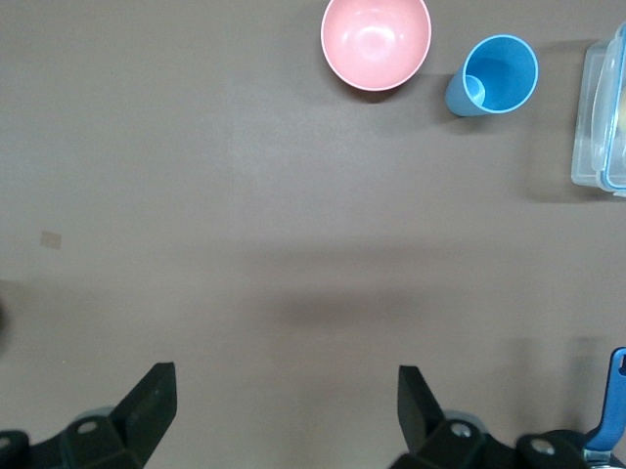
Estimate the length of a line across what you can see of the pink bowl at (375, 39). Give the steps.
True size ≈ 13.4 cm
Edge pixels: (322, 45), (428, 45)
Apparent size = 428 - 322 = 106 px
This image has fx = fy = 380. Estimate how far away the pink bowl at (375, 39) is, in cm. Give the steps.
Depth = focal length · true size / apparent size = 380 · 13.4 / 106 = 48.0 cm
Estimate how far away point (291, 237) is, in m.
0.55
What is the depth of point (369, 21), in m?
0.50
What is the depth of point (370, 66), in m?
0.51
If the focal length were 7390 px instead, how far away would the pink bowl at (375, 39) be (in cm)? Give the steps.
Depth = focal length · true size / apparent size = 7390 · 13.4 / 106 = 934.2 cm
